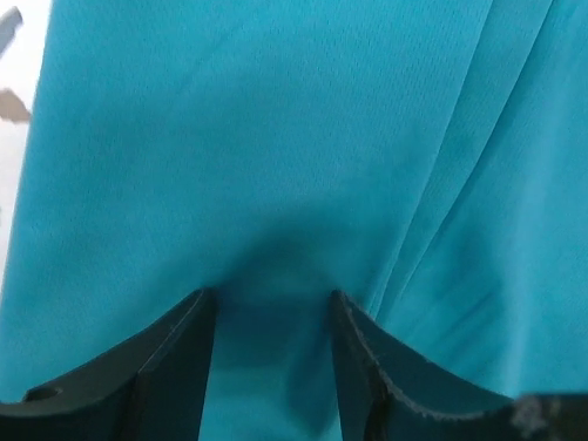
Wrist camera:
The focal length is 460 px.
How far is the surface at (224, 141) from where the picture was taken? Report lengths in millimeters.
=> Somewhere near 133 millimeters.
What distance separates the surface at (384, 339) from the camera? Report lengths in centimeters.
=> 10.0 centimeters, roughly.
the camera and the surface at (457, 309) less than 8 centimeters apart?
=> no
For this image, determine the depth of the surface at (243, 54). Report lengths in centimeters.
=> Somewhere near 12.7 centimeters.
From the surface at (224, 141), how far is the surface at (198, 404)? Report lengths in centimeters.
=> About 7.3 centimeters.
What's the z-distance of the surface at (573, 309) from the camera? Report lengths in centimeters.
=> That's 15.2 centimeters.
